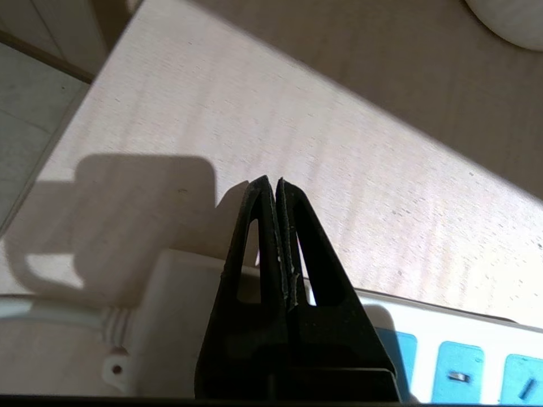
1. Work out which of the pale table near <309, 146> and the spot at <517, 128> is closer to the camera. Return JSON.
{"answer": "pale table near <309, 146>"}
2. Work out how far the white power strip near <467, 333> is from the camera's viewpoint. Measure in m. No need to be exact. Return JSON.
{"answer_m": 0.14}
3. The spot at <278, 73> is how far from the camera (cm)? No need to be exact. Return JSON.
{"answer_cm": 15}
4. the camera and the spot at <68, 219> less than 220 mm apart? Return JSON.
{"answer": true}
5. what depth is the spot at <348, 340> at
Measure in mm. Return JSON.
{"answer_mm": 73}
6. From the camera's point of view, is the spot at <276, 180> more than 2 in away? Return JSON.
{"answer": true}
